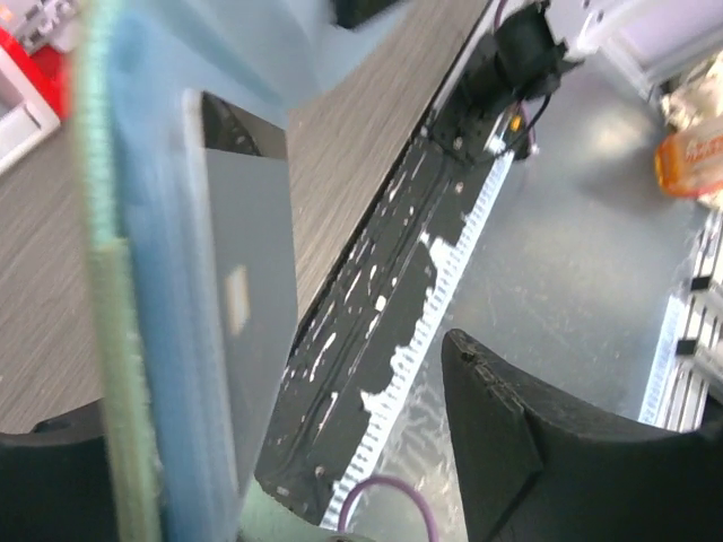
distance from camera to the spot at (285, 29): 3.4 in
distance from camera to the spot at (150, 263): 2.3 in
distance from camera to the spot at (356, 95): 21.4 in
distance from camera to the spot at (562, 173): 26.5 in
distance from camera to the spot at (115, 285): 2.2 in
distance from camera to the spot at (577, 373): 24.5 in
